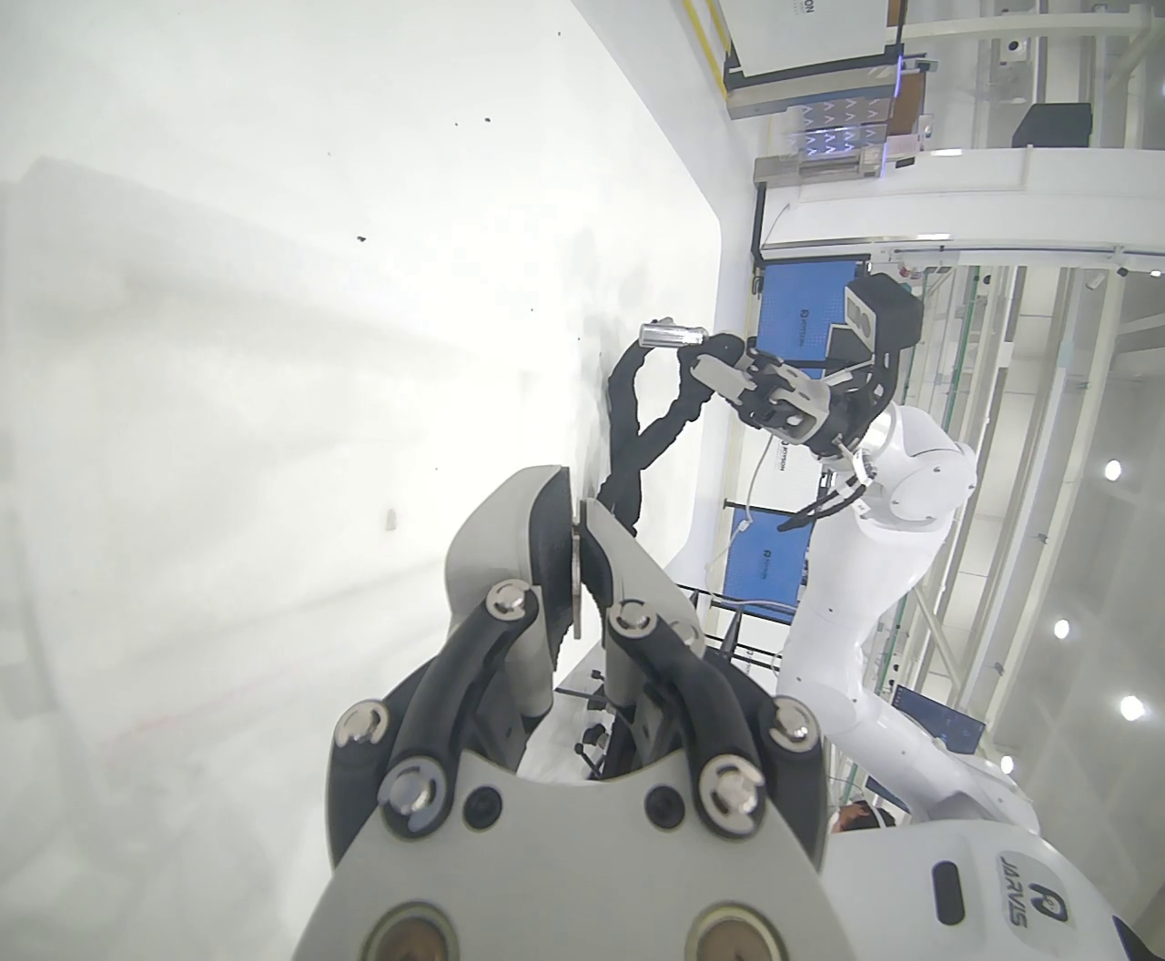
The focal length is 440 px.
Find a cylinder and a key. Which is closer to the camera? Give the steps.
Cylinder: at (671, 333), depth ≈ 37.5 cm
Key: at (575, 583), depth ≈ 12.2 cm
Comparison: 12.2 < 37.5
Closer: key
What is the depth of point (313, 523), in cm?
18.8
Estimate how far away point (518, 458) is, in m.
0.32
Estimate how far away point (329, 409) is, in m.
0.19
